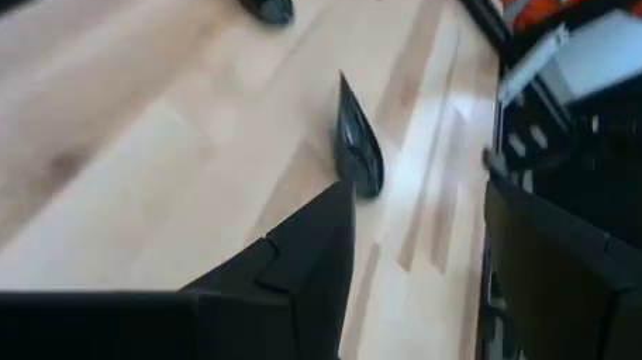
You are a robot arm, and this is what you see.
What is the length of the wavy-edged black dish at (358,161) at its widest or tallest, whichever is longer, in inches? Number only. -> 3.9
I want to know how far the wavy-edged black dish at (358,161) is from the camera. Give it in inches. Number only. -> 13.9
